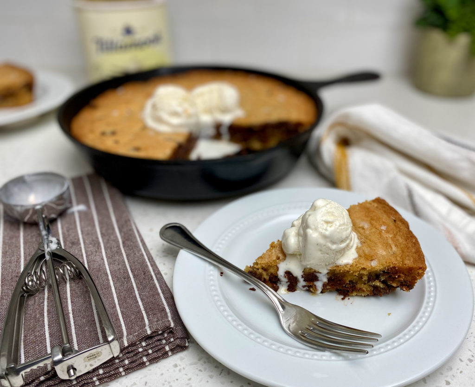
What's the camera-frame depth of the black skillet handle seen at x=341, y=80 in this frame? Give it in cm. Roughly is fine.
64
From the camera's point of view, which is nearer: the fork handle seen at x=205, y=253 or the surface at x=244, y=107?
fork handle seen at x=205, y=253
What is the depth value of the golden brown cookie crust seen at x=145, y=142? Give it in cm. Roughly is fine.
61
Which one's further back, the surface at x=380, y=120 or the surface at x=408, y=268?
surface at x=380, y=120
